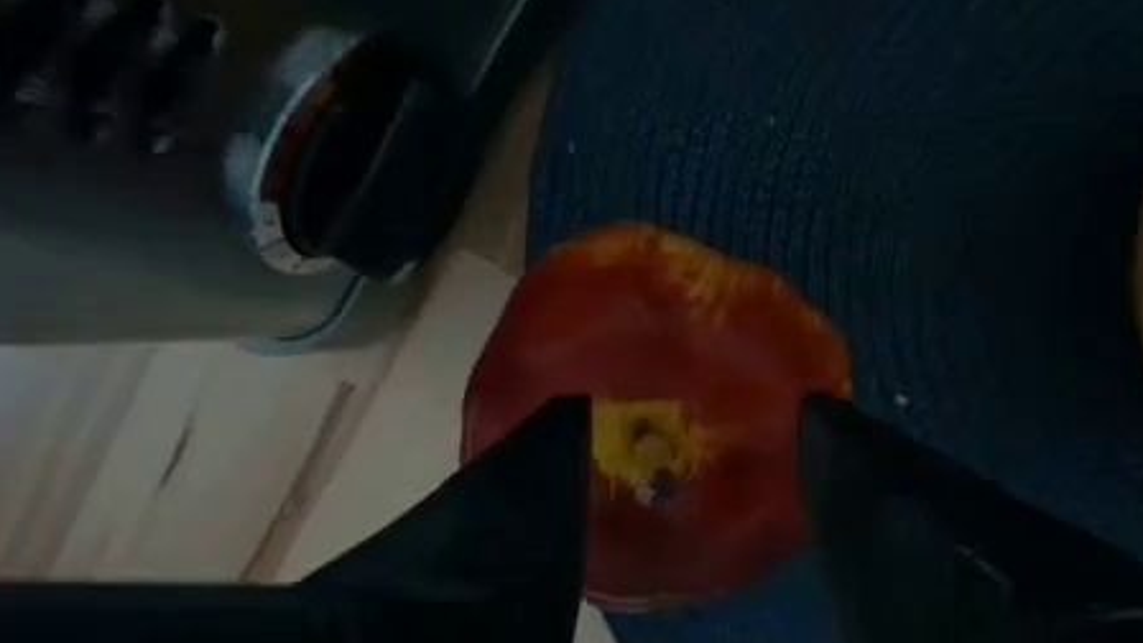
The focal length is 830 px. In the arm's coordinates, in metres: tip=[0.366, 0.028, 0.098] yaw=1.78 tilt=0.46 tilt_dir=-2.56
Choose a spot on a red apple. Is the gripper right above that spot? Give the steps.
Red apple: pixel (654, 440)
Spot straight below the gripper: (714, 432)
Gap right in the picture ≈ -0.009 m
Gap up in the picture ≈ 0.000 m
Picture right, in the arm's axes = (cos(yaw), sin(yaw)) = (cos(1.78), sin(1.78)) = (-0.208, 0.978)
Picture up, in the arm's axes = (-sin(yaw), cos(yaw)) = (-0.978, -0.208)
Move = gap right × picture right + gap up × picture up = -0.009 × (-0.208, 0.978) + 0.000 × (-0.978, -0.208) = (0.002, -0.009) m
New position = tip + move = (0.366, 0.028) + (0.002, -0.009) = (0.368, 0.019) m
Distance to move = √(0.002² + (-0.009)²) = 0.009 m
Lined up (within 0.02 m)? 0.009 < 0.02, so yes
